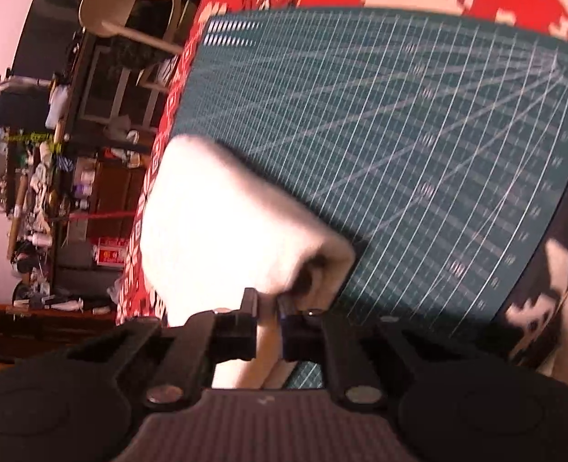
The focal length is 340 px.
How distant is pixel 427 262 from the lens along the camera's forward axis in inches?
4.68

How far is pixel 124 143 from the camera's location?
1.607 meters

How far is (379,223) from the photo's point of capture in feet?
0.455

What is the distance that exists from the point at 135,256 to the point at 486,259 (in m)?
0.510

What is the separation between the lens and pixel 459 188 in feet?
0.360

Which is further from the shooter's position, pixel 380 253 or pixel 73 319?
pixel 73 319

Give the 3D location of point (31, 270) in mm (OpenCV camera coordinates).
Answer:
(-1764, 307, 1893)

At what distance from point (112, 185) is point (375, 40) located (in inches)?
76.00

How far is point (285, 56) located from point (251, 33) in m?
0.076

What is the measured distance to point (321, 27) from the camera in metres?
0.178

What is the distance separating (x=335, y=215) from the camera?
16.1cm

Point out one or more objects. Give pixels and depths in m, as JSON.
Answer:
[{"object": "mat", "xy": [437, 140], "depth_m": 0.117}]

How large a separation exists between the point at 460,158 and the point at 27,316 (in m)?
2.462

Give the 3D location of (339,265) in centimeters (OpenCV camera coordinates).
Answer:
(2.4, 1.5, 14.6)

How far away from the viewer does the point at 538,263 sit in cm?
8.4

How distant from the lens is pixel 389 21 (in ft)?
0.443

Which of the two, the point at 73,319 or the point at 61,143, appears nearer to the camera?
the point at 61,143

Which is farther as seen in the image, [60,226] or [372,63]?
[60,226]
